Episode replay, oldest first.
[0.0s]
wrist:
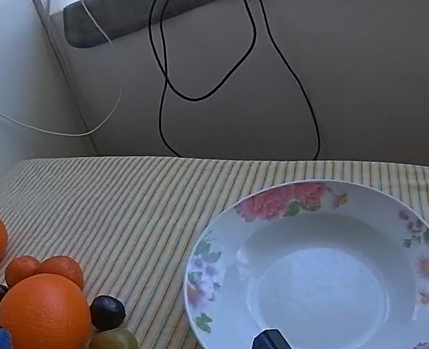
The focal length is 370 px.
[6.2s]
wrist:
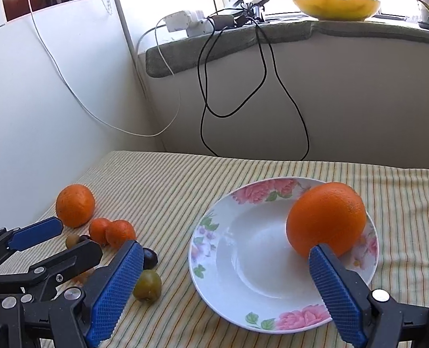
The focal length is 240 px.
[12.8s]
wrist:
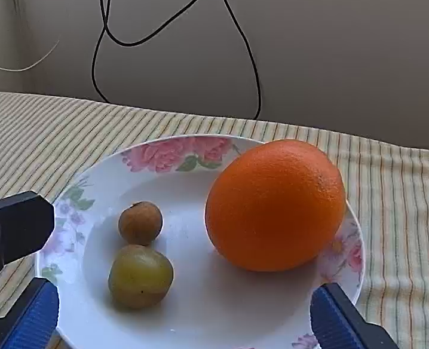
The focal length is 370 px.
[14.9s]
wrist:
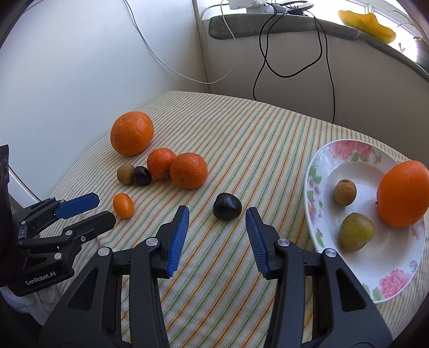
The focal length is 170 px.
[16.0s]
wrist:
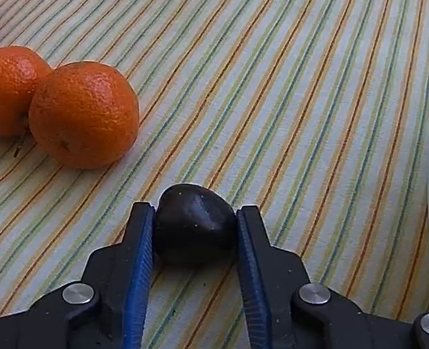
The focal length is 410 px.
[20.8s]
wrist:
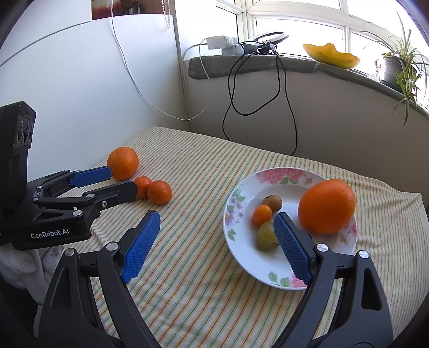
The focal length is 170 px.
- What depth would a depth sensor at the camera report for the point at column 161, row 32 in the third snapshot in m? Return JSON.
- {"result_m": 0.49}
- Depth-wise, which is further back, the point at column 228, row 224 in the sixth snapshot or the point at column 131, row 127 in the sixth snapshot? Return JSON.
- {"result": "point at column 131, row 127 in the sixth snapshot"}
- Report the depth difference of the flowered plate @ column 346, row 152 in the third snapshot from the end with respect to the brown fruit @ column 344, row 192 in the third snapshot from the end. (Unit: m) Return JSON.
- {"result_m": 0.03}
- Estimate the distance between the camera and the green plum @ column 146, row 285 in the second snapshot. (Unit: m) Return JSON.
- {"result_m": 0.20}
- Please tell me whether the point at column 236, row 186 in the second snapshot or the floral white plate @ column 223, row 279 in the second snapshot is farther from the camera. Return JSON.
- {"result": "point at column 236, row 186 in the second snapshot"}
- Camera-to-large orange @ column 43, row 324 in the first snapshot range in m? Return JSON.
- {"result_m": 0.18}
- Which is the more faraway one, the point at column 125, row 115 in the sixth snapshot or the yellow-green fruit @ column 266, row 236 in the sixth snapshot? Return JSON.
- {"result": "point at column 125, row 115 in the sixth snapshot"}
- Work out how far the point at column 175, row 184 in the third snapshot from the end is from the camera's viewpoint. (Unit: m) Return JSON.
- {"result_m": 0.18}
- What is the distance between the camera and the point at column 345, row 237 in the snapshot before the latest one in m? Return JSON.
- {"result_m": 0.13}
